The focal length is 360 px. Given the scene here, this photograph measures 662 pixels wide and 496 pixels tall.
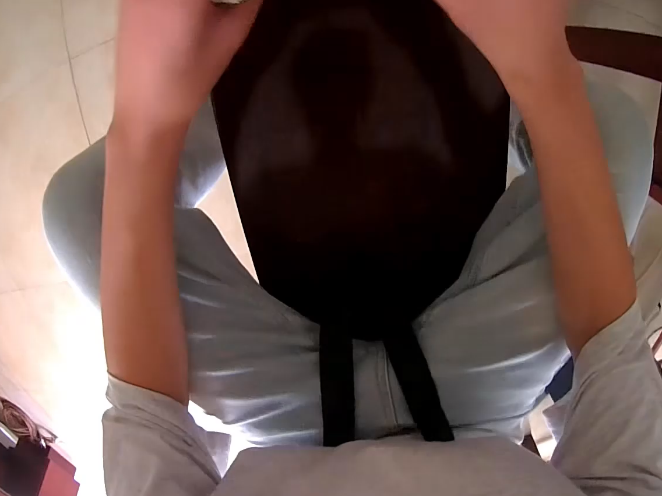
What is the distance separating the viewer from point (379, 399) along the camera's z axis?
32.4 cm

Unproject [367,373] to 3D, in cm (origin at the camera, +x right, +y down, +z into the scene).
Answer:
(3.4, 12.0, 32.9)

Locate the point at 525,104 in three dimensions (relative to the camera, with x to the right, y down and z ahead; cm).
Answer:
(11.6, -8.9, 18.3)

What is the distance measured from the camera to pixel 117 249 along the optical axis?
8.14 inches

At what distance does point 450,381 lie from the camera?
311 mm

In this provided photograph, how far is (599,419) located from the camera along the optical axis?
0.189 meters

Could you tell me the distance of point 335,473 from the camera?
23.8 cm

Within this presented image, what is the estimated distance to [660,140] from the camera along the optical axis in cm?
58.1

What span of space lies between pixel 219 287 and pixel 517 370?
0.990ft

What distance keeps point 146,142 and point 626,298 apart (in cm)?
35.1

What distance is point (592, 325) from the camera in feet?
0.753

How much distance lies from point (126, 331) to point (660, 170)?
107.6 centimetres

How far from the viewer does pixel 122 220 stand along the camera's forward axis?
196 mm

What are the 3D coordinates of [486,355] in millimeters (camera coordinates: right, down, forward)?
(146, 101, 306)

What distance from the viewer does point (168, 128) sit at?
175mm
